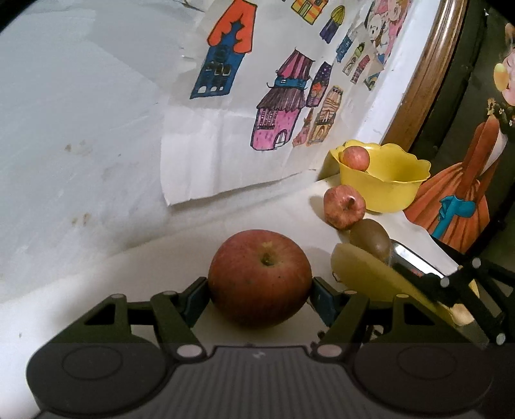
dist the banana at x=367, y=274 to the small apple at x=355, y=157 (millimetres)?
Roughly 333 mm.
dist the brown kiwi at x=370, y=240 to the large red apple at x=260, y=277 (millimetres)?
Roughly 206 mm.
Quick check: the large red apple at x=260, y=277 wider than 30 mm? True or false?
true
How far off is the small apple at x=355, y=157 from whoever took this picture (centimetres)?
43.4 cm or so.
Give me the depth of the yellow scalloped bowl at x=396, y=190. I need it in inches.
Somewhere near 14.4 in.
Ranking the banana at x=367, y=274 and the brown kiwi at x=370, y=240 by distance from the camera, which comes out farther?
the brown kiwi
